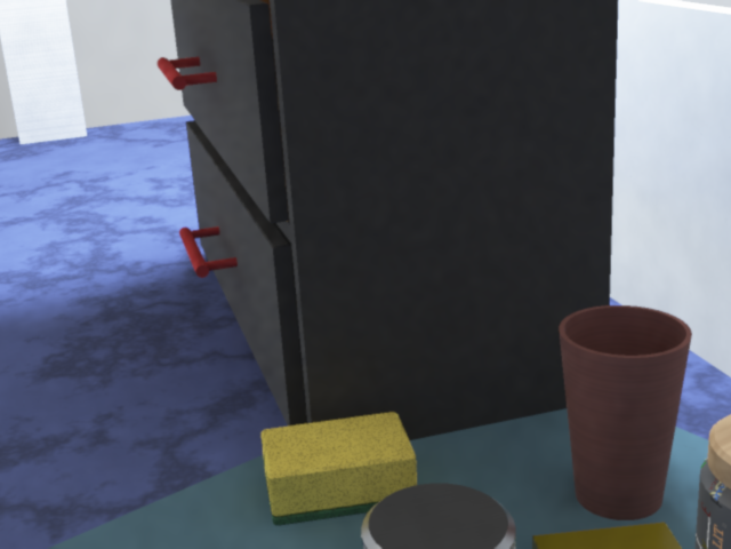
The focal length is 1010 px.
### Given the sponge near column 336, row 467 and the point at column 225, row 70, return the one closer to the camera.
The sponge near column 336, row 467.

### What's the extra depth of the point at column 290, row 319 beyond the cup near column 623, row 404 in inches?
4.0 in.

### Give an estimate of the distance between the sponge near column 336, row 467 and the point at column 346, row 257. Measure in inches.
5.2 in.

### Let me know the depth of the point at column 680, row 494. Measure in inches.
24.9 in.

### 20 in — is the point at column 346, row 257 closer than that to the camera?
No.

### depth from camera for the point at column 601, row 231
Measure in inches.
27.6 in.

